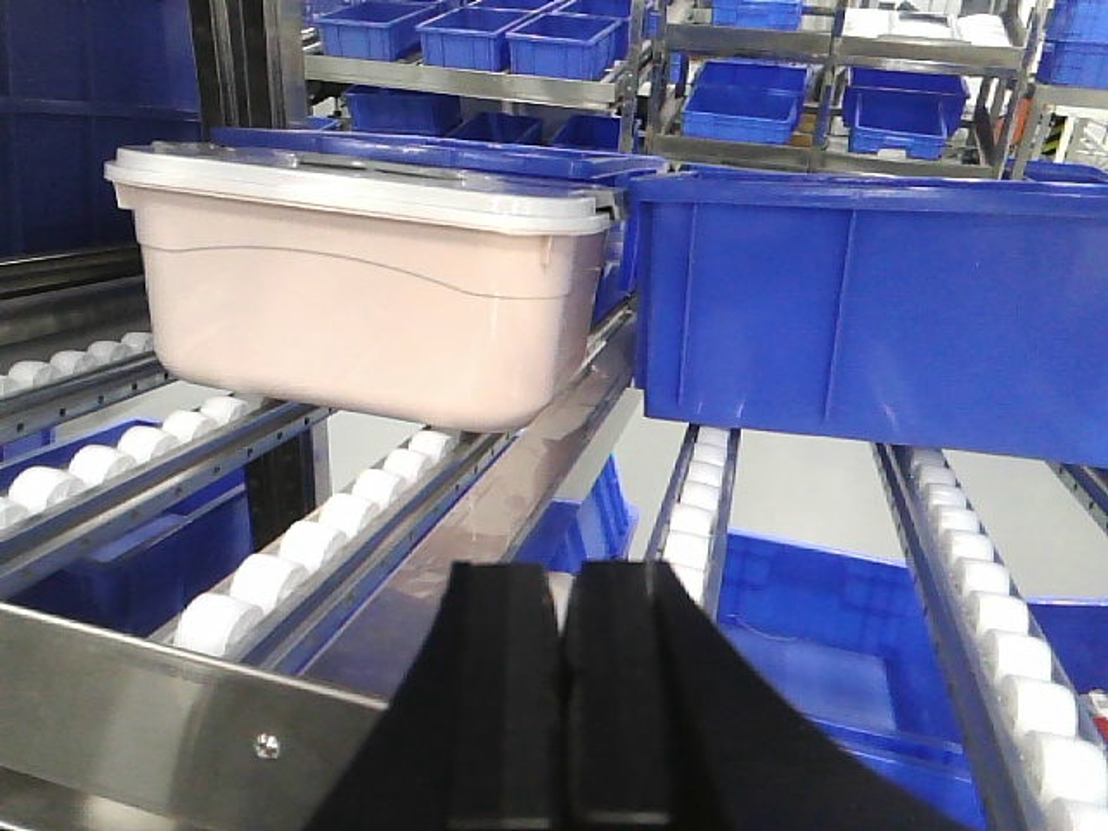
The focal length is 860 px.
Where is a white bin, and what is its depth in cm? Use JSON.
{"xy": [402, 295], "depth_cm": 50.4}
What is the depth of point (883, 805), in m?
0.07
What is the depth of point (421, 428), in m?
0.54
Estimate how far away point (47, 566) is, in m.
0.40
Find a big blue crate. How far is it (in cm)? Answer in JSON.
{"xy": [875, 310], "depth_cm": 55.6}
